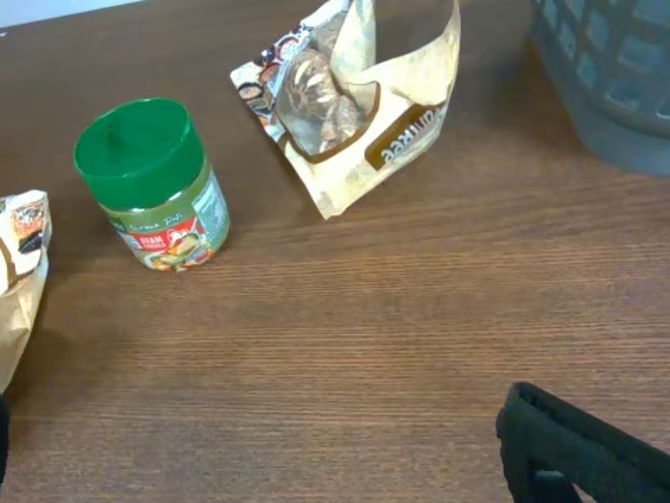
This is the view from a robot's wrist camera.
To point right at the pale snack bag at x=351, y=112, I need to shift 2.0 inches to the right and 1.0 inches up.
Centering the tool tip on the green-lidded jar calls for a sideways translation of 2.6 inches to the left.
Looking down the gripper's axis, the fingertips are behind the pale snack bag at x=351, y=112 by 9.2 inches.
The approach depth from the fingertips to the green-lidded jar is about 6.1 inches.
The gripper's vertical error to the green-lidded jar, expressed in its own frame, is 0.5 inches up.
